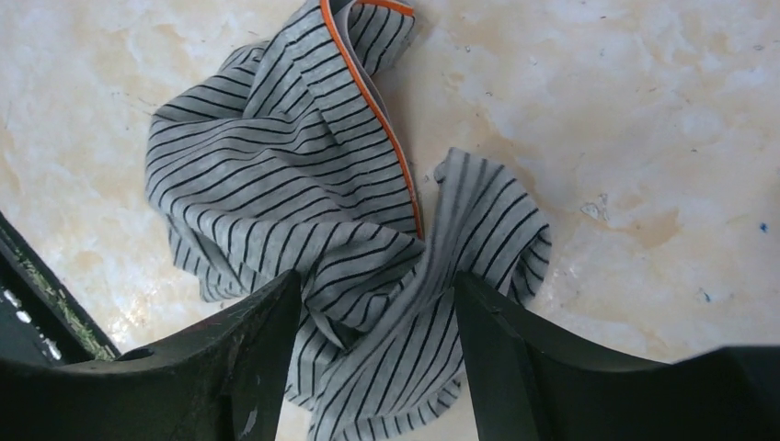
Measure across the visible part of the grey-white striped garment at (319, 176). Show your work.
Actual size ≈ 18.0 cm
Edge pixels: (234, 52), (458, 376)
Apparent size = √((458 - 234)² + (376 - 52)²) = 394 px
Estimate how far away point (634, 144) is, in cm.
16.5
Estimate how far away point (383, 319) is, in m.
0.146
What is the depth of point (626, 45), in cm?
16.1
